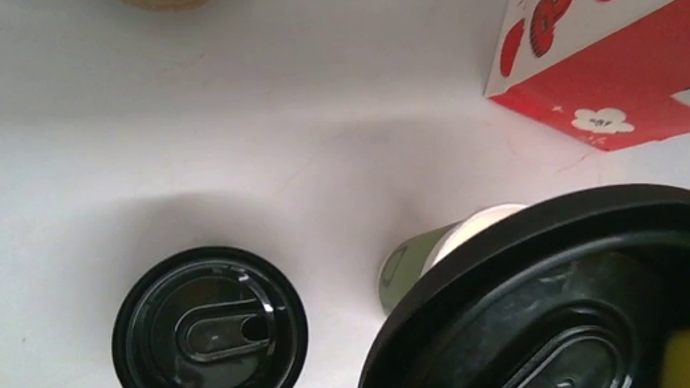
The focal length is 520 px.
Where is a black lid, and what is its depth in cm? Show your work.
Location: (210, 330)
Edge pixels: (113, 340), (307, 340)
Size in the image = 307 - 113 = 194 px
Actual size ≈ 8.9 cm
Distance = focal length × actual size / size in the image = 520 × 8.9 / 194 = 23.9 cm
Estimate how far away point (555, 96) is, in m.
0.316
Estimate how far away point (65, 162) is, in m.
0.279
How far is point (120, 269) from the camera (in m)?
0.287
